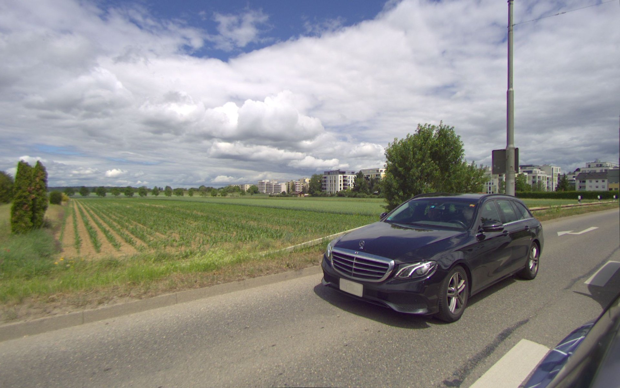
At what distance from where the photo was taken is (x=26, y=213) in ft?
55.4

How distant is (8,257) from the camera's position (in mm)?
9732

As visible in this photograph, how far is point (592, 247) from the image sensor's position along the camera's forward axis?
340 inches

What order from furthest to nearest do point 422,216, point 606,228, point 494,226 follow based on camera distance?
point 606,228 > point 422,216 > point 494,226

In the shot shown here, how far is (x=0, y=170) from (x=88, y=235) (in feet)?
187

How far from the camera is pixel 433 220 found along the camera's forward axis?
18.9ft

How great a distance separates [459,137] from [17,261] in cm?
1420

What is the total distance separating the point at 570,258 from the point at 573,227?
7.77m

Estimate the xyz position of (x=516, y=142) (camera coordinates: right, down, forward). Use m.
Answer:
(10.39, -2.26, 15.80)

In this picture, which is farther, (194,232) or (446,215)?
(194,232)

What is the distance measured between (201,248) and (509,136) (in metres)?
15.5

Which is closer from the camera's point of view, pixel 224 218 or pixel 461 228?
pixel 461 228

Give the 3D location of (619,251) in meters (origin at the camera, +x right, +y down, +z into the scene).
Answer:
(8.04, 1.49, 8.22)

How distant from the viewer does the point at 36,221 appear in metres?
17.6

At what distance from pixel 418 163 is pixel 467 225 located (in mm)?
5968

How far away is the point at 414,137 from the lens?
10205 millimetres

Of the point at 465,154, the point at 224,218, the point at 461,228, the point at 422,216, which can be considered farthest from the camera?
the point at 224,218

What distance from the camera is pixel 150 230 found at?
790 inches

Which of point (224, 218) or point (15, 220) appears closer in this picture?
point (15, 220)

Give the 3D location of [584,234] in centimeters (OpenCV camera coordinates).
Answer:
(973, 147, 1118)

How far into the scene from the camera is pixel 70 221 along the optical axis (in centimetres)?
2956

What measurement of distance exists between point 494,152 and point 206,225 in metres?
18.7

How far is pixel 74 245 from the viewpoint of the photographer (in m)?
16.4
